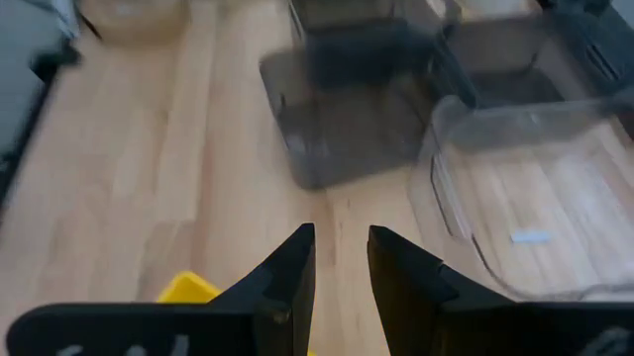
The spot at column 131, row 81 sits 17 inches from the camera.
The vector from the spot at column 84, row 243 to the spot at column 556, row 154 has a length of 21 inches.
As far as I can tell, the spot at column 528, row 194 is 14 inches from the camera.
The spot at column 449, row 155 appears at a camera distance of 15 inches.
From the viewpoint, the spot at column 581, row 142 is farther than the spot at column 84, row 243 by approximately 3 inches.
Along the camera's viewing axis, the spot at column 149, row 79 is 17 inches out.
The z-distance from the camera to the spot at column 556, row 154 is 15 inches.
